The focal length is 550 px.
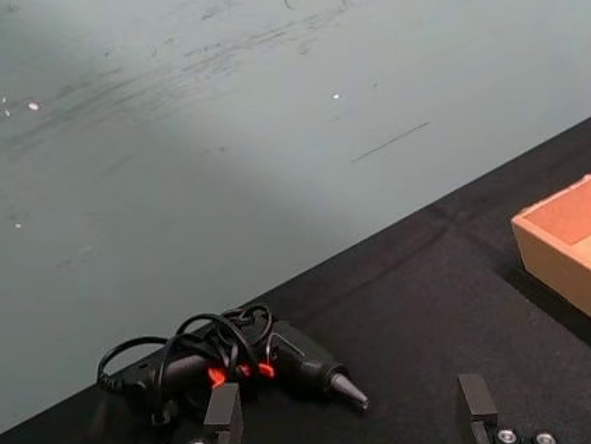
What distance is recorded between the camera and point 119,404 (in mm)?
389

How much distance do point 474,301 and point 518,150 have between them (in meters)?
0.527

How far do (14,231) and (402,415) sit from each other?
1.759ft

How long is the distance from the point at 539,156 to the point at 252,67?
1.152 feet

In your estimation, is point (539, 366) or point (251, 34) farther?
point (251, 34)

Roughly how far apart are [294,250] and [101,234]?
0.811 feet

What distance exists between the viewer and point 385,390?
0.312 meters

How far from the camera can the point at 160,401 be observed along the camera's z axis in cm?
32.9

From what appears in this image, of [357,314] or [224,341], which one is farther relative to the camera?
[357,314]

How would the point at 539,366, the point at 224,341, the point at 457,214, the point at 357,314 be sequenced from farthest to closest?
the point at 457,214
the point at 357,314
the point at 224,341
the point at 539,366

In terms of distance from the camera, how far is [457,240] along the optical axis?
400 mm

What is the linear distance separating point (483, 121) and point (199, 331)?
21.93 inches

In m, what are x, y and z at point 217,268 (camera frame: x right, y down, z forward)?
(-0.101, 0.060, 0.741)

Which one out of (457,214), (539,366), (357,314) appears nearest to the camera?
(539,366)

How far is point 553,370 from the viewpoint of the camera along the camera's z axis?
0.277 m

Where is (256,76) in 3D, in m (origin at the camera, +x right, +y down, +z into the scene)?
(-0.046, -0.175, 0.657)

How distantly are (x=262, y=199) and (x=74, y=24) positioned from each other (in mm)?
297

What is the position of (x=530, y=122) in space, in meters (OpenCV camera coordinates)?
(0.344, -0.145, 0.780)

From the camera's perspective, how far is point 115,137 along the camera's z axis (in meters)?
0.645

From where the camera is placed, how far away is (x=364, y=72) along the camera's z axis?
689mm

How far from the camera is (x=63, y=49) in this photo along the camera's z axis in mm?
597

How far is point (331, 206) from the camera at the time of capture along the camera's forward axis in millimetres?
749

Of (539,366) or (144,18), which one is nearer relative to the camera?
(539,366)
